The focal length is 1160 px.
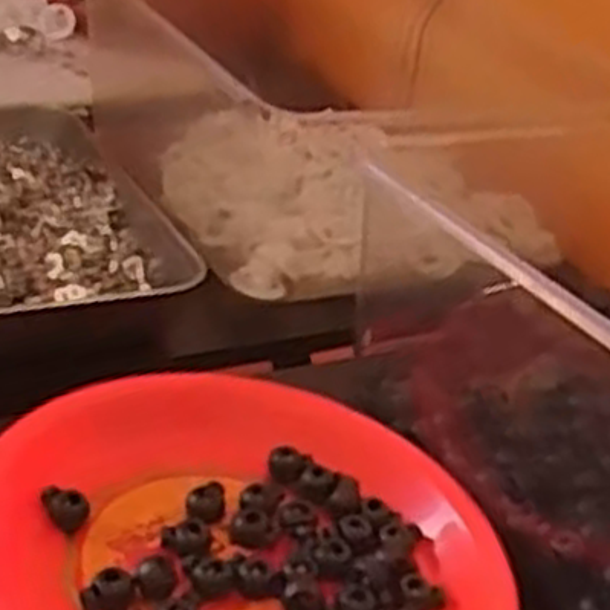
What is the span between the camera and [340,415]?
580mm

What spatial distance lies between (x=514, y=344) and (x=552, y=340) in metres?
0.021

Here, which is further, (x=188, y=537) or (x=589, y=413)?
(x=589, y=413)

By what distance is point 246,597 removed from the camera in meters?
0.487

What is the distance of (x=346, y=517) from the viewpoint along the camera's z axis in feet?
1.744

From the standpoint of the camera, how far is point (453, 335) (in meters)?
0.642

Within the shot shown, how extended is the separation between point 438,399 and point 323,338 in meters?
0.112

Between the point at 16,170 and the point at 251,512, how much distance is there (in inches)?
12.73

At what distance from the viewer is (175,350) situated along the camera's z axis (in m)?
0.638

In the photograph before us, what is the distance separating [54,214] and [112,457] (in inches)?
8.50

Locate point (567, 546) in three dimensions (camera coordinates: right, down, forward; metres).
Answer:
(0.115, 0.106, 0.522)

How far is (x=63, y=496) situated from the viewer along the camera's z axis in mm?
502

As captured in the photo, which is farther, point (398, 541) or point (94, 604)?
point (398, 541)

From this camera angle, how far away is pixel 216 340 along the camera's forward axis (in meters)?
0.660

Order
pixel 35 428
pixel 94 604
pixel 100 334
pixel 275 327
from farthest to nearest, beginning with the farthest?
pixel 275 327 > pixel 100 334 > pixel 35 428 > pixel 94 604

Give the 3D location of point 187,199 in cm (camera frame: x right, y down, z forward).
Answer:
(-7.5, -6.8, 73.4)

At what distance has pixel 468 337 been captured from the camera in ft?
2.105

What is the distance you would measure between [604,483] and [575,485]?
0.045 ft

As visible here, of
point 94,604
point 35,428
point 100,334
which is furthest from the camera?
point 100,334

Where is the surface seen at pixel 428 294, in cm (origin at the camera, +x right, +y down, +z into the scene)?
(7.7, -0.7, 73.0)

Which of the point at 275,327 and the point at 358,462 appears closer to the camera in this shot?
the point at 358,462

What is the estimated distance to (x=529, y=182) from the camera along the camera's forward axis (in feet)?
2.717

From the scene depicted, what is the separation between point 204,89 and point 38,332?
405 mm
